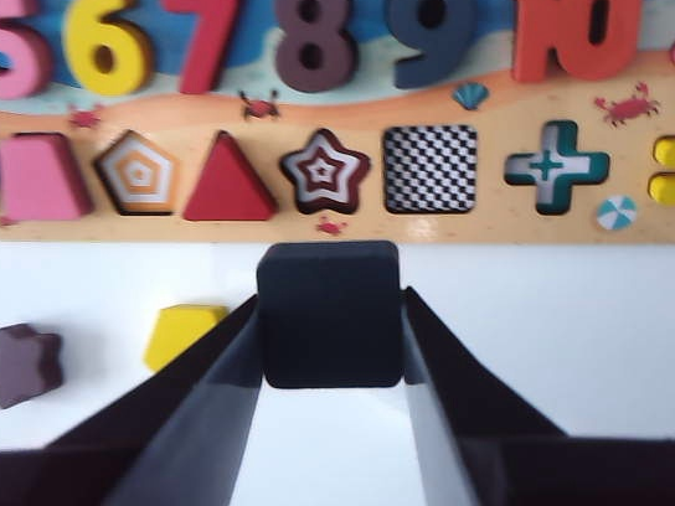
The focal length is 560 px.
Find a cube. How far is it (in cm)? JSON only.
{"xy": [331, 313], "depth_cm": 11.2}
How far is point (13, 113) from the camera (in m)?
0.23
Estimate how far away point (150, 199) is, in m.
0.24
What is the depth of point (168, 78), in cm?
21.7
